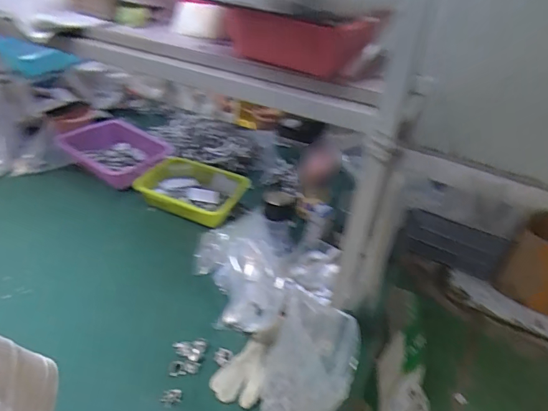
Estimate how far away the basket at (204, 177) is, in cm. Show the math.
Opposite edges: (137, 177), (232, 208)
Real size ~ 28.1 cm
Size in pixels = sqrt((232 - 137)**2 + (208 - 177)**2) = 100 px
Focal length ~ 390 px
Distance = focal length * real size / size in pixels = 390 * 28.1 / 100 = 109.6 cm
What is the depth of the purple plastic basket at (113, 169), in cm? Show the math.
Opposite edges: (57, 138), (171, 153)
Real size ~ 35.8 cm
Size in pixels = sqrt((171 - 57)**2 + (153 - 138)**2) = 115 px
Distance = focal length * real size / size in pixels = 390 * 35.8 / 115 = 121.4 cm
